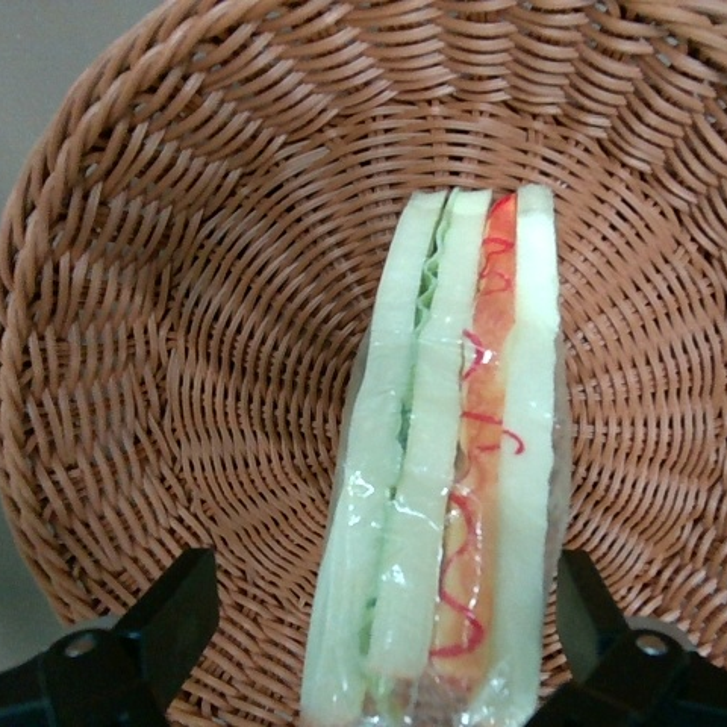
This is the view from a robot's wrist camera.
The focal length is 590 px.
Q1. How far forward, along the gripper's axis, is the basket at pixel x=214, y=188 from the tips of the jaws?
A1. Around 5.9cm.

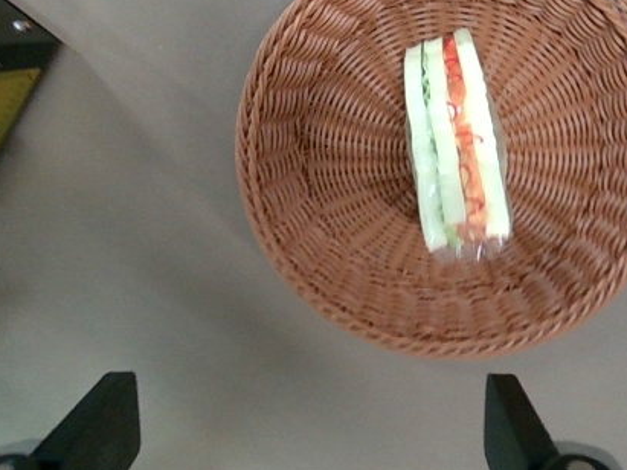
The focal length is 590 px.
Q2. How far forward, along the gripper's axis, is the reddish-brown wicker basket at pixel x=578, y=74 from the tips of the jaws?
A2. Around 26.3cm.

